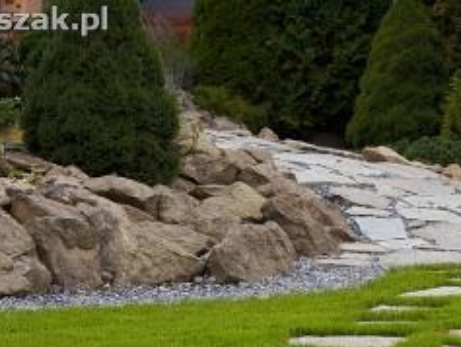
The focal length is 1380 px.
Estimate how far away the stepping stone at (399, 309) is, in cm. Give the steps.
Edges: (370, 309), (429, 308)
Real size ≈ 40.3 cm
Size in pixels = √((429 − 370)² + (309 − 308)²) = 59 px
Depth = focal length × real size ÷ size in pixels = 1380 × 40.3 ÷ 59 = 942.6 cm
